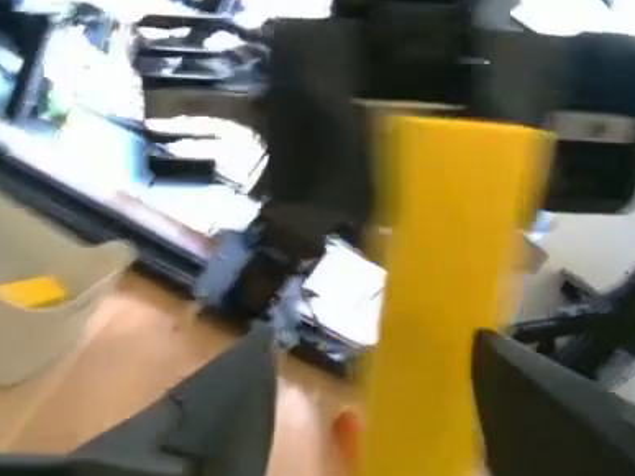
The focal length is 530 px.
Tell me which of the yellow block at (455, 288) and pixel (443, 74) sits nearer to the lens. The yellow block at (455, 288)
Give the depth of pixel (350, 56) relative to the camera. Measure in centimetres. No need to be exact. Approximately 17 cm
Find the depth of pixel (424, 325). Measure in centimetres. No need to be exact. Approximately 12 cm
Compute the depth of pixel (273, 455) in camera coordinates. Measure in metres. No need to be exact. Approximately 0.47 m
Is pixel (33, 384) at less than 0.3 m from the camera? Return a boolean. False
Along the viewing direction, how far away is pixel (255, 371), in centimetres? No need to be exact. Approximately 8 cm
